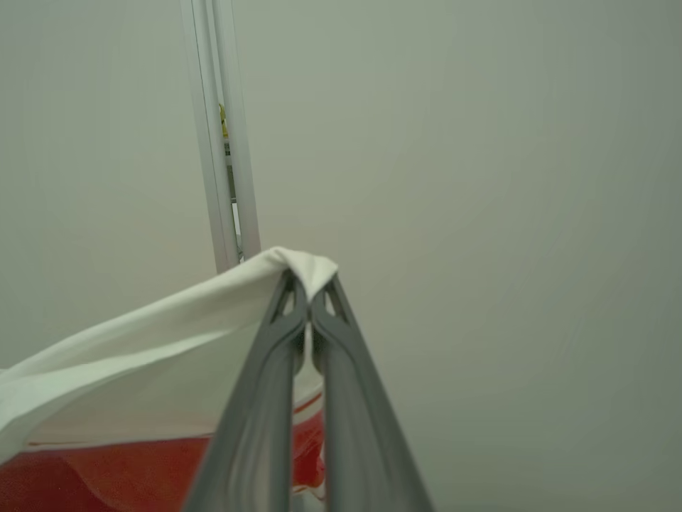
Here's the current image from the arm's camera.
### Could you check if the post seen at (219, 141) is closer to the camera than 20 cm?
No.

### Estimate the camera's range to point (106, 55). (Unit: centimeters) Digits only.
53.0

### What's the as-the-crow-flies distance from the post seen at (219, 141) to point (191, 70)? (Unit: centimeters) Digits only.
12.1

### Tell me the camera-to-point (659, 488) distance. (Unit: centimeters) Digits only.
57.4

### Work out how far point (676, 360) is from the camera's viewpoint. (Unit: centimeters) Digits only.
55.7

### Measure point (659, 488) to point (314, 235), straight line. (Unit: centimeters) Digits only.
69.3

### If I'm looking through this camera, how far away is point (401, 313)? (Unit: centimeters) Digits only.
56.9

